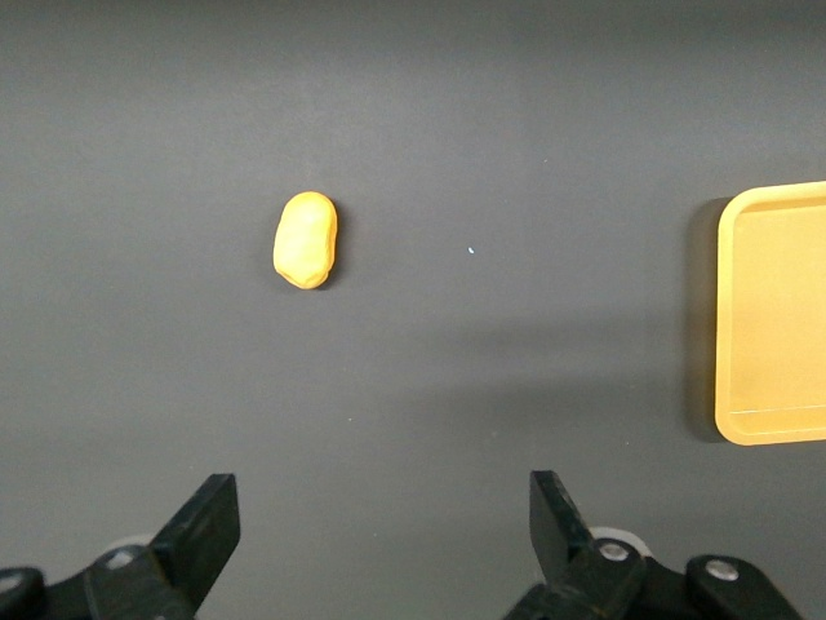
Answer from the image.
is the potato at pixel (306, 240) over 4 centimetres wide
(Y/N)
Y

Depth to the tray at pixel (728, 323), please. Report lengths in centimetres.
49.6

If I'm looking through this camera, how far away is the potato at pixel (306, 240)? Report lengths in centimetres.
46.9

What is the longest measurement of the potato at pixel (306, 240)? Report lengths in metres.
0.092

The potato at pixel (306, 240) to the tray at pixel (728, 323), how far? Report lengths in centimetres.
42.3

